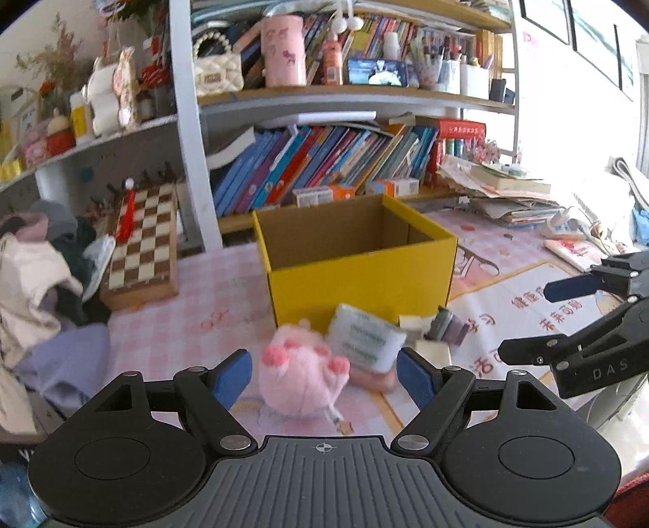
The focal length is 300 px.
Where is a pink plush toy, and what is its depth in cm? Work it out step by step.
Location: (303, 378)
Opposite edges: (259, 365), (348, 374)
Size in the image = sqrt((348 - 259)^2 + (374 - 365)^2) = 89 px
Physical size ≈ 8.2 cm
Distance from the camera = focal length * physical size / size in the image = 300 * 8.2 / 89 = 27.6 cm
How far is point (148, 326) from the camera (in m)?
0.414
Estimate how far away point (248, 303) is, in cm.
45.9
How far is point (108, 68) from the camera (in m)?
0.326
